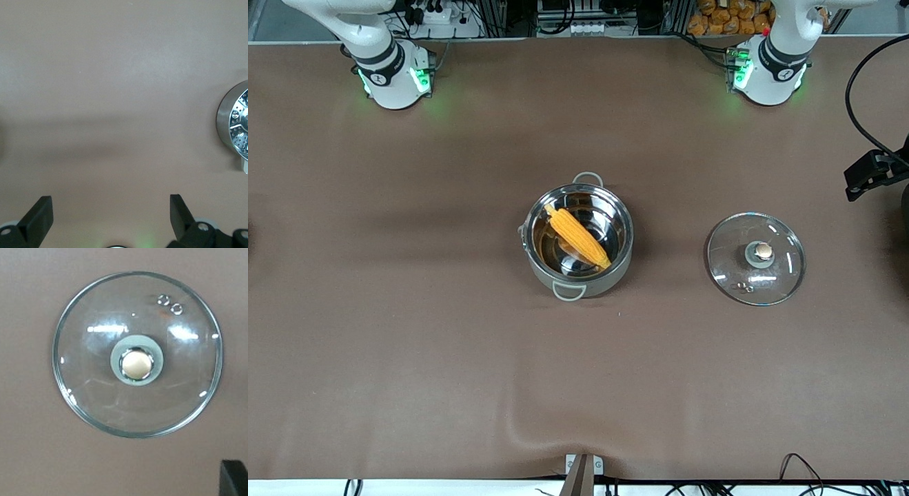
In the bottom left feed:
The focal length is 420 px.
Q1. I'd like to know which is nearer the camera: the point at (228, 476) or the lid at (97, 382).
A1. the point at (228, 476)

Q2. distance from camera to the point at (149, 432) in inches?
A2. 25 inches

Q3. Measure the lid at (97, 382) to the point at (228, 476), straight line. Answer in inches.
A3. 19 inches

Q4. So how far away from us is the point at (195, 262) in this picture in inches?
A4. 23 inches

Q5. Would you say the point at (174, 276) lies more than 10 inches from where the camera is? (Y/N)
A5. Y

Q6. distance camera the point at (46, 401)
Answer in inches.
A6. 25 inches

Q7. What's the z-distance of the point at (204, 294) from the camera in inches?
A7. 23 inches

